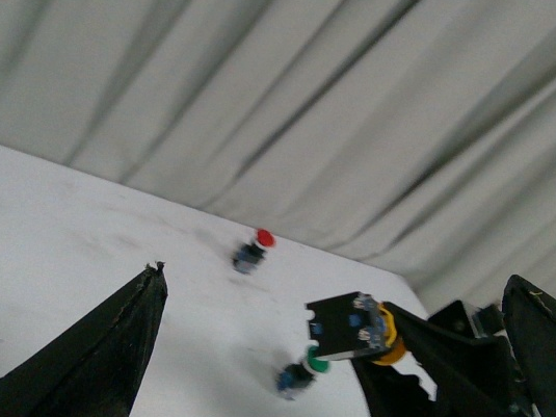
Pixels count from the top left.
> How distant is the held button located at <359, 326> from the gripper fingertips?
~14.9 cm
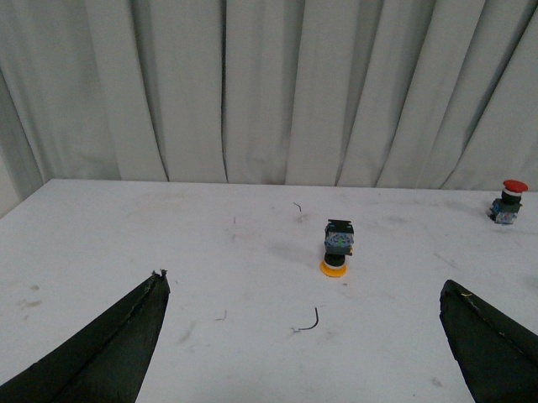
> How distant is the yellow button located at <336, 247> from the gripper fingertips?
~35.9 cm
